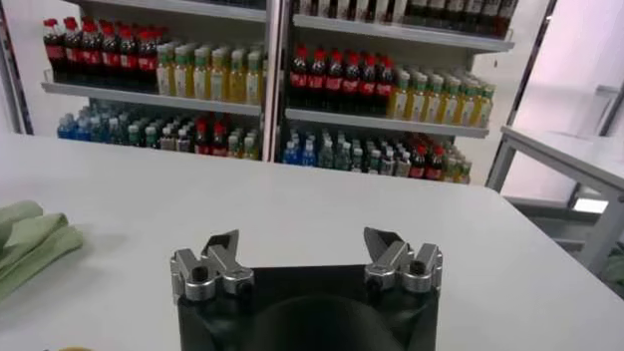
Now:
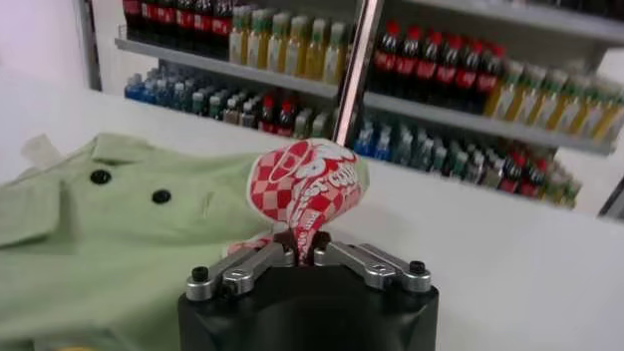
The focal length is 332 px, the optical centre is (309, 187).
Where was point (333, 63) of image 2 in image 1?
[254, 86]
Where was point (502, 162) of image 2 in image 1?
[409, 153]
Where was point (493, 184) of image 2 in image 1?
[405, 173]
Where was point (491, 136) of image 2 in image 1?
[399, 132]
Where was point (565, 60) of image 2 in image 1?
[446, 65]
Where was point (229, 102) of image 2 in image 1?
[164, 130]
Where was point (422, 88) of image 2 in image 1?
[333, 99]
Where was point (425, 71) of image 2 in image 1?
[332, 84]
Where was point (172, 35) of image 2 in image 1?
[100, 75]
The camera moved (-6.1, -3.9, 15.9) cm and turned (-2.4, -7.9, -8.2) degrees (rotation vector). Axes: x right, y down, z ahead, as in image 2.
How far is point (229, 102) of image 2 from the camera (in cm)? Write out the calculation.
Same point in image 1: (164, 130)
Lens distortion: small
Corrected for the turn = (164, 130) rotated by (2.4, 7.9, 8.2) degrees = (225, 102)
Disparity in x = 225 - 229 = -4 px, too small to triangulate
Estimated depth ≈ 130.9 cm
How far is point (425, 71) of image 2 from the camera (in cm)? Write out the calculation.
Same point in image 1: (332, 84)
Lens distortion: small
Corrected for the turn = (332, 84) rotated by (2.4, 7.9, 8.2) degrees = (395, 74)
Disparity in x = 395 - 425 = -30 px
Pixels from centre = 395 - 309 = 86 px
Depth = (focal length * move right - pixels from centre * move ahead) / disparity = (332 * (-6.1) - 86 * 15.9) / (-30) = (-2025.2 - 1367.4) / (-30) = -3392.6 / (-30) = 113.1 cm
